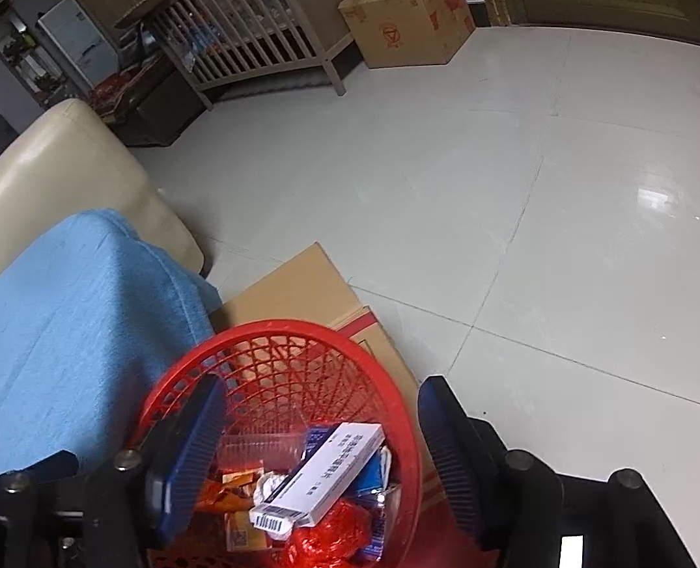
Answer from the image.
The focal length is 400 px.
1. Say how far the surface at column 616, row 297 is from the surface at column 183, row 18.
~235.3 centimeters
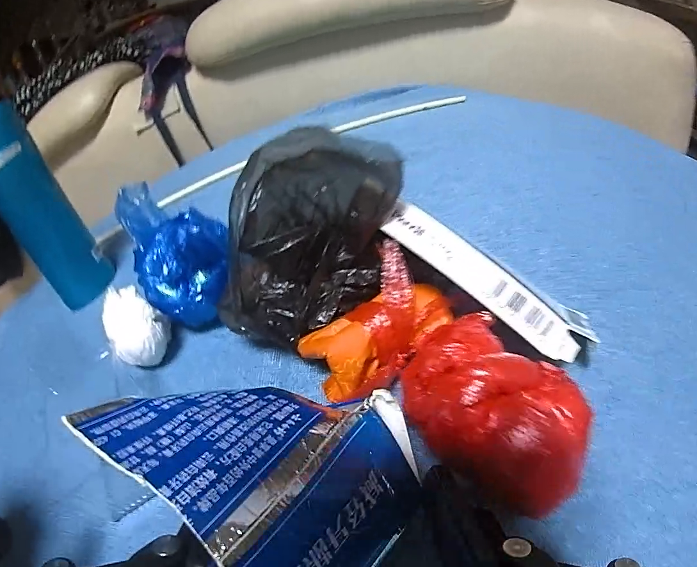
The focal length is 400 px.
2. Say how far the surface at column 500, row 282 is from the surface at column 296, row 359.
~11.0 centimeters
